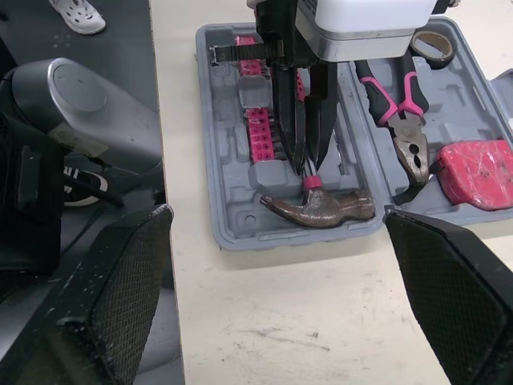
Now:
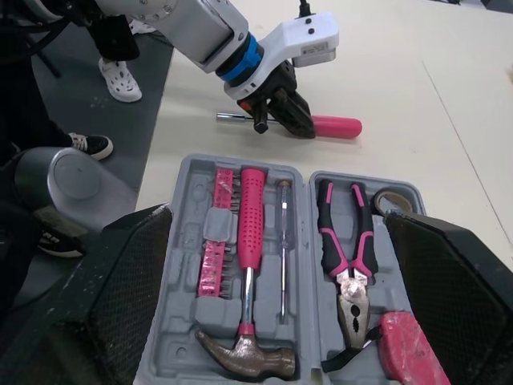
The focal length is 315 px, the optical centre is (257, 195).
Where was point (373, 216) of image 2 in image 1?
[413, 58]
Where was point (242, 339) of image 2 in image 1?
[312, 192]
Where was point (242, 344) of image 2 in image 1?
[313, 197]
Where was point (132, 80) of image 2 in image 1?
[89, 6]
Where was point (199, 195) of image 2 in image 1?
[223, 71]
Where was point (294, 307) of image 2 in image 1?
[353, 156]
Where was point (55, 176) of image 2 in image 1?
[58, 89]
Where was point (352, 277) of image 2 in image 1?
[404, 119]
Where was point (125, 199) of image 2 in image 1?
[135, 110]
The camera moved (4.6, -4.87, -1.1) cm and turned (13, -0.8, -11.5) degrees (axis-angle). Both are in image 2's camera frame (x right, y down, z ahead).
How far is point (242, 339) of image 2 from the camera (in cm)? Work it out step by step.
In image 1: (312, 192)
Lens distortion: small
Without the rotation = (312, 192) rotated by (-13, 0.8, 11.5) degrees = (310, 276)
Parallax in x = 310 − 242 = 68 px
Pixels from centre = 310 − 257 = 53 px
Depth = (focal length × move right − pixels from centre × move ahead) ÷ parallax = (315 × 4.6 − 53 × (-1.1)) ÷ 68 = (1449 − (-58.3)) ÷ 68 = 1507.3 ÷ 68 = 22.2 cm
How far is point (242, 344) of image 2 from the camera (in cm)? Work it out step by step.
In image 1: (313, 197)
Lens distortion: small
Without the rotation = (313, 197) rotated by (-13, 0.8, 11.5) degrees = (310, 282)
Parallax in x = 310 − 242 = 68 px
Pixels from centre = 310 − 257 = 53 px
Depth = (focal length × move right − pixels from centre × move ahead) ÷ parallax = (315 × 4.6 − 53 × (-1.1)) ÷ 68 = (1449 − (-58.3)) ÷ 68 = 1507.3 ÷ 68 = 22.2 cm
